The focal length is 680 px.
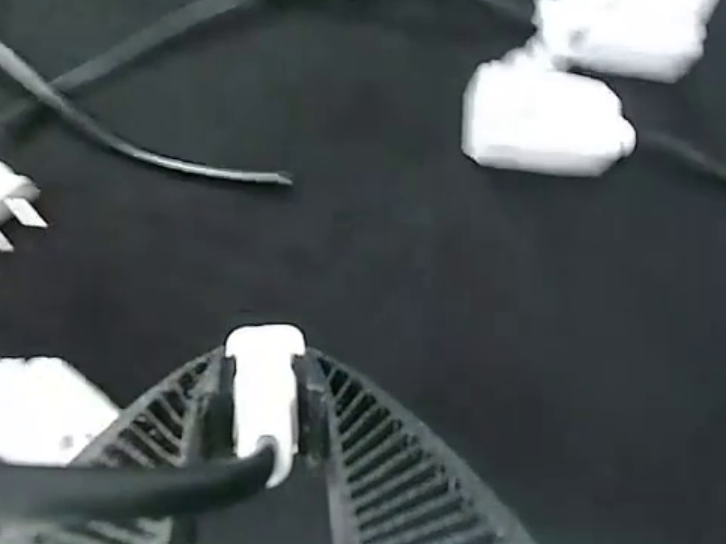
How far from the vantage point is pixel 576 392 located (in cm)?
23.4

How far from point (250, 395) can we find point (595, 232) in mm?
173

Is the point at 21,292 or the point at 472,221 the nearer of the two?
the point at 21,292

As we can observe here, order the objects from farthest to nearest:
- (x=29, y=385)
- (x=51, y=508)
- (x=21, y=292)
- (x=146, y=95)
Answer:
1. (x=146, y=95)
2. (x=21, y=292)
3. (x=29, y=385)
4. (x=51, y=508)

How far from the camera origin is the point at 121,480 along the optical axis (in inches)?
3.16

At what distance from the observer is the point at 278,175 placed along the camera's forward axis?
24.1cm

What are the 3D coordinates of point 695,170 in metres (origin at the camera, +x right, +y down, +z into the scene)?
(0.124, -0.038, 0.267)

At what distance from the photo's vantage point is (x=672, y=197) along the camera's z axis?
262 mm

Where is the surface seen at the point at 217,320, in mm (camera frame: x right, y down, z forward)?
(-49, 16, 224)

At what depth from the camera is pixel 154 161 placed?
0.779ft

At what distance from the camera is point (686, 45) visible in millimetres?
265

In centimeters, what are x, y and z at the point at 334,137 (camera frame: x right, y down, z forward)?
(-1.1, -4.9, 25.1)

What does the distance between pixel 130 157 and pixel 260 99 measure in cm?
5.2

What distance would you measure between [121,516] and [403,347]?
0.16m

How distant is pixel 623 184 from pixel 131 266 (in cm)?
18.0

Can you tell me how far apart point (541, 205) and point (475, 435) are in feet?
0.29

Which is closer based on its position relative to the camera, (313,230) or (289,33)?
(313,230)

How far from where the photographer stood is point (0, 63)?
0.775 feet

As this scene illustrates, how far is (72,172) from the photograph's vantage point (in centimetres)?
23.4

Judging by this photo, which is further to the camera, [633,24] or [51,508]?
[633,24]

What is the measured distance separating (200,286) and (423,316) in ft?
0.25

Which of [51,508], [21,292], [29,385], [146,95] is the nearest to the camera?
[51,508]

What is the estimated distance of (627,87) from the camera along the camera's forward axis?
0.27 m
